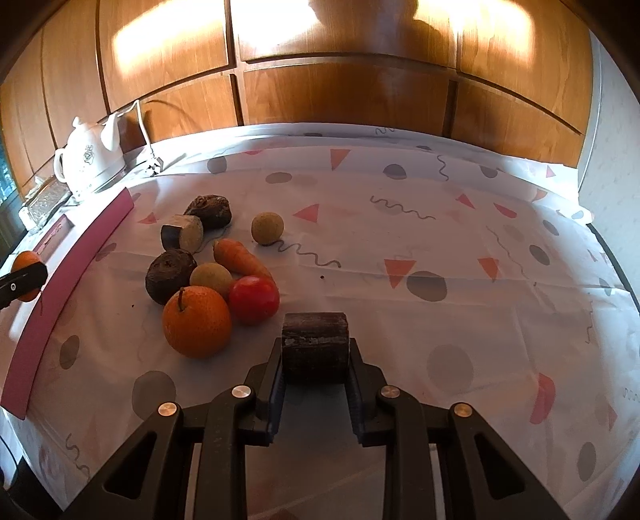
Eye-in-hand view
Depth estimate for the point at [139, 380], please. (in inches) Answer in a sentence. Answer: The camera is separated from the point at [139, 380] by 4 inches.
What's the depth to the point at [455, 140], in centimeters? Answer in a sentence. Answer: Looking through the camera, the point at [455, 140] is about 35 centimeters away.
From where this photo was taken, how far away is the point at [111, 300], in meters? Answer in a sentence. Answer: Looking through the camera, the point at [111, 300] is about 0.15 meters away.
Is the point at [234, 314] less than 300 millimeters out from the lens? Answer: Yes
